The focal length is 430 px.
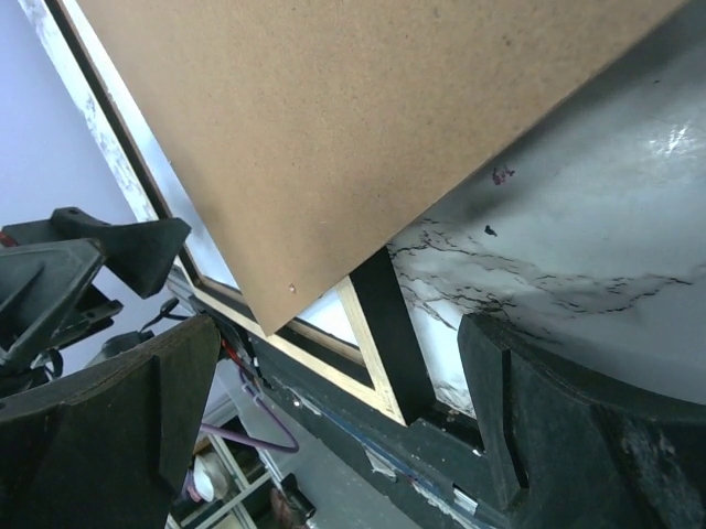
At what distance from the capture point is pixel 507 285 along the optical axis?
13.0 centimetres

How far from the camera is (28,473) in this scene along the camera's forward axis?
62mm

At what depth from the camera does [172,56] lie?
0.197 meters

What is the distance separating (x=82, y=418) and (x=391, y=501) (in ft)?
1.027

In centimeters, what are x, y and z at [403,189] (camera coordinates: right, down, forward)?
(1.2, -2.1, 11.4)

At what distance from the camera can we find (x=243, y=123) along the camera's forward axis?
17.1 cm

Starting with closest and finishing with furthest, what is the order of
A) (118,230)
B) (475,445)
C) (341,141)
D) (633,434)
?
(633,434) < (341,141) < (475,445) < (118,230)

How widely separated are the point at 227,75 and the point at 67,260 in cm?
15.4

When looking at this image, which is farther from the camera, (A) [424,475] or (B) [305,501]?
(B) [305,501]

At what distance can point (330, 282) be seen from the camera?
0.577ft

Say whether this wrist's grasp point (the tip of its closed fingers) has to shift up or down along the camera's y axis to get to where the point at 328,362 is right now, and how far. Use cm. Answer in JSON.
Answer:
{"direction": "down", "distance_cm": 3.2}

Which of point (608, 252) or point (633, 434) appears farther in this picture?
point (608, 252)

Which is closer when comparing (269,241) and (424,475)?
(269,241)

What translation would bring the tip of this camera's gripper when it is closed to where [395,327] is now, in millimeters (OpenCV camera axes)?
(22, 6, 31)

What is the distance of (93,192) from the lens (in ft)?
2.258

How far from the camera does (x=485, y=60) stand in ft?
0.261

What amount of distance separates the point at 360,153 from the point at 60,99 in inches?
28.55

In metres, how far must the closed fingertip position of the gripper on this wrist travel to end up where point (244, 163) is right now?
0.087

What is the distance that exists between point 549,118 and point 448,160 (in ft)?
0.080

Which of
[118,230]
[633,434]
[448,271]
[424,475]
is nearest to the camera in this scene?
[633,434]

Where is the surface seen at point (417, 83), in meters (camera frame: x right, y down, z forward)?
(0.013, -0.040, 0.094)

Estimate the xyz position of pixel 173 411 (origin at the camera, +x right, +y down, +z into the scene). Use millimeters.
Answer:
(-47, 37, 111)

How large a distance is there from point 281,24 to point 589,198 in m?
0.095

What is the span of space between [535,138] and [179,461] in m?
0.122

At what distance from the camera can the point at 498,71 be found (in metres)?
0.079

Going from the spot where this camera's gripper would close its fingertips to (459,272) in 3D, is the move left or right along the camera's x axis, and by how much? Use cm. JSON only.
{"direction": "right", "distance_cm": 4.1}

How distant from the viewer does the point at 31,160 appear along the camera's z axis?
0.640 meters
